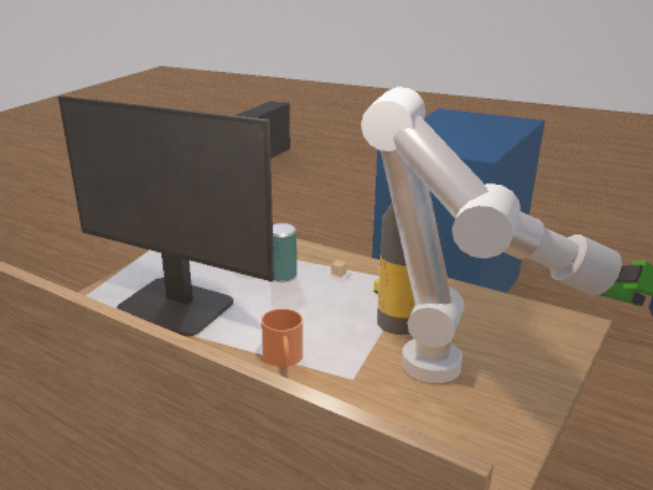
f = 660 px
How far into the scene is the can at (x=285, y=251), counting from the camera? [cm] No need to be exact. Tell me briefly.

Maybe 148cm.

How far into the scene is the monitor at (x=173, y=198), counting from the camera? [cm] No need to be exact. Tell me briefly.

Maybe 128cm.

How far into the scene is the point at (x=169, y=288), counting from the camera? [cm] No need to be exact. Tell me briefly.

Maybe 141cm.

